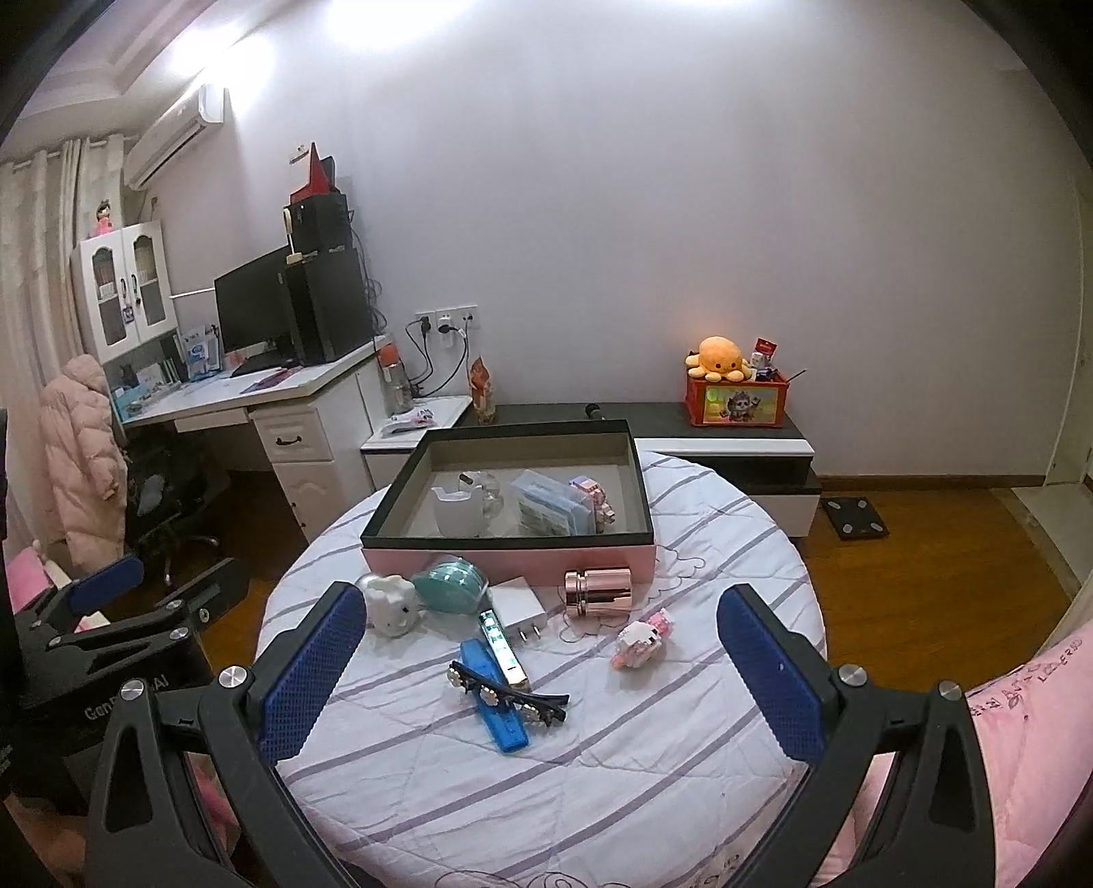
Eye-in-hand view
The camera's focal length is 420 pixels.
Query: I want a half-size crop that excludes the part of the red box seen at 757,405. Which half do I discard, left or right?
Result: right
Query: If the image were rotated by two quarter turns, would the red box seen at 757,405 sit on the left or right?
Result: left
